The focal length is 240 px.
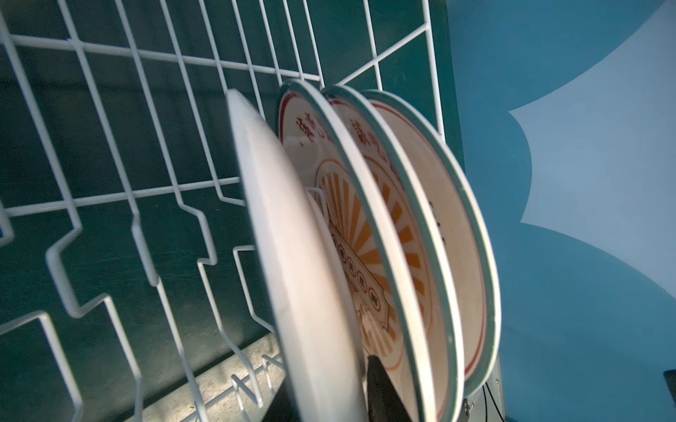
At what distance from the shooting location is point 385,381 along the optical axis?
7.8cm

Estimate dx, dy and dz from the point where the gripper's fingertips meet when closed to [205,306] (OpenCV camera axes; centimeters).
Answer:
(-10.0, 0.4, 9.3)

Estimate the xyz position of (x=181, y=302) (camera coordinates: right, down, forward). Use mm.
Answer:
(-113, 49, 176)

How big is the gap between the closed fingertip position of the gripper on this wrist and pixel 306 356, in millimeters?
40

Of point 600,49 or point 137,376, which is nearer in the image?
point 137,376

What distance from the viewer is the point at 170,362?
17.2 centimetres

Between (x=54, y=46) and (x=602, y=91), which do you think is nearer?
(x=54, y=46)

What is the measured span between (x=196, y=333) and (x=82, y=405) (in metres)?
0.067

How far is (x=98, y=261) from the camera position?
0.482 feet

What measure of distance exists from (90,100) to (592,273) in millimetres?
722

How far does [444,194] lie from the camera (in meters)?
0.095

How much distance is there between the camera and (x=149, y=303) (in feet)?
0.538

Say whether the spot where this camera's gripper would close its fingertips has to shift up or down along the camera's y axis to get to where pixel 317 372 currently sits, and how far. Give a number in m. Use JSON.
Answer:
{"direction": "up", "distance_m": 0.017}

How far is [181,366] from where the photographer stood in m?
0.177

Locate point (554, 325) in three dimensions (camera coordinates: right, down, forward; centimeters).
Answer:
(48.2, 18.8, 51.5)

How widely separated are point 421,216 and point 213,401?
212 millimetres

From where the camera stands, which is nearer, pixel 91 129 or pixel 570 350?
pixel 91 129

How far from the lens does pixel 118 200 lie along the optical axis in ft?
0.497

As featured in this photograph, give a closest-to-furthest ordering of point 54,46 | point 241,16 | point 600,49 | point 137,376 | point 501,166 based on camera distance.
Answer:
1. point 54,46
2. point 137,376
3. point 241,16
4. point 600,49
5. point 501,166

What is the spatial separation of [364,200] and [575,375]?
743 millimetres

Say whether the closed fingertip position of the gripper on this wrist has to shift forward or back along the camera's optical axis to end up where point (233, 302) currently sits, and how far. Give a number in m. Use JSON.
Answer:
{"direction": "forward", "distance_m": 0.105}

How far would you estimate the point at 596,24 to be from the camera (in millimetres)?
369

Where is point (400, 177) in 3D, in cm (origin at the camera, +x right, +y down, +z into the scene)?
(2.3, -1.8, 8.2)

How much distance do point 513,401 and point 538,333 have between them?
0.727ft

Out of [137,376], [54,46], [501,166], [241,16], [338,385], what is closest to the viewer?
[338,385]

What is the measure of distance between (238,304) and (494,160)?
557mm

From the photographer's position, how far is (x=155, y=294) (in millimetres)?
166
